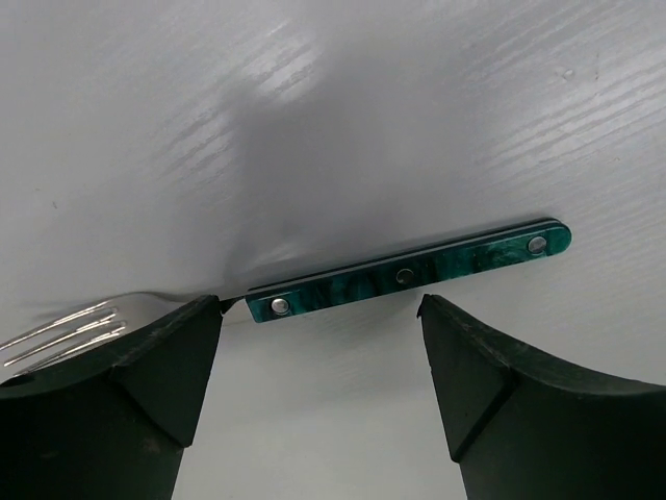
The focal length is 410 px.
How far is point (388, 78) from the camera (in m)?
0.121
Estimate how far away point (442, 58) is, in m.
0.118
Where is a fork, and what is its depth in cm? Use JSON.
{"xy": [111, 318], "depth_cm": 16.7}
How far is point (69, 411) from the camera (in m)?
0.065
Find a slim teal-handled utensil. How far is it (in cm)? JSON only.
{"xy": [537, 240], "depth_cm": 13.9}
